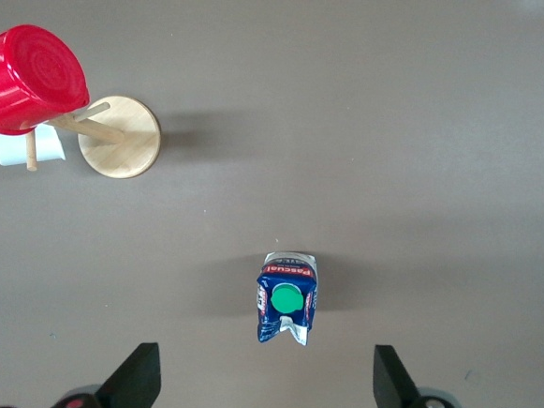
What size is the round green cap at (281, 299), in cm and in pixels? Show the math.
Real span: about 3.4 cm
Edge pixels: (271, 303), (300, 293)
Span in the image = sqrt((300 - 271)^2 + (303 - 293)^2) = 31 px
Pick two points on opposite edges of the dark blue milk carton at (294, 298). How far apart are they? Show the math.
Real span: about 6.7 cm
Edge pixels: (257, 298), (316, 298)
Span in the image = 316 - 257 = 59 px
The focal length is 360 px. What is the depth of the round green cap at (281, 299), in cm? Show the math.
Depth = focal length * real span / span in the image = 360 * 3.4 / 31 = 39.5 cm
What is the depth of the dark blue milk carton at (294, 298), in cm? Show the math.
Depth = focal length * real span / span in the image = 360 * 6.7 / 59 = 40.9 cm
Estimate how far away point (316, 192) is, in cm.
57.8
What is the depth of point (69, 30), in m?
0.553
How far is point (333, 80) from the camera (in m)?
0.559
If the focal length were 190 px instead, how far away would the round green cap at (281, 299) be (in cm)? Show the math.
Depth = focal length * real span / span in the image = 190 * 3.4 / 31 = 20.8 cm
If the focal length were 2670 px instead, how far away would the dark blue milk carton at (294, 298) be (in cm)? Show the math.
Depth = focal length * real span / span in the image = 2670 * 6.7 / 59 = 303.2 cm
